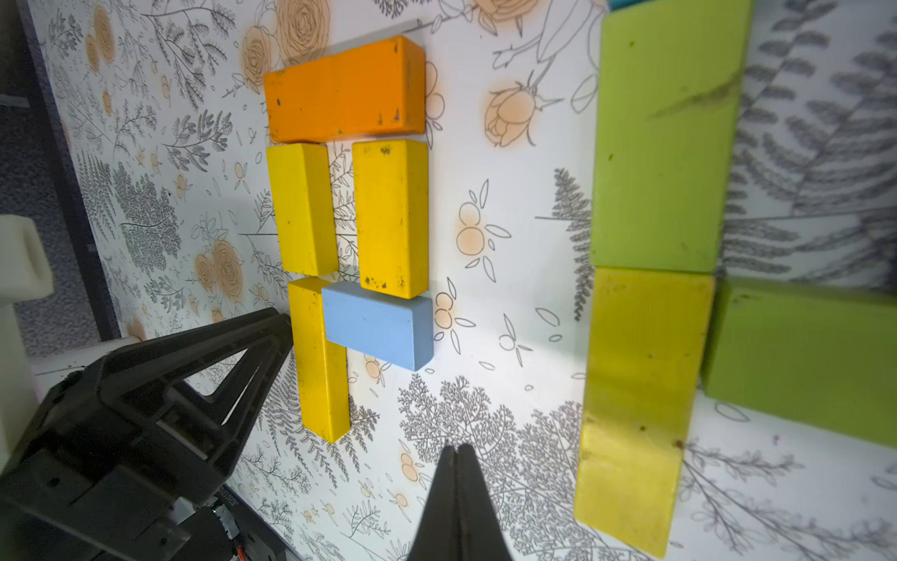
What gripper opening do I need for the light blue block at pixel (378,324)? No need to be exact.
3 cm
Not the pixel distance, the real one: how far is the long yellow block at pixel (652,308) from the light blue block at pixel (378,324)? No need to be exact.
11 cm
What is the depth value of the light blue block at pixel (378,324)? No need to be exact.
15 cm
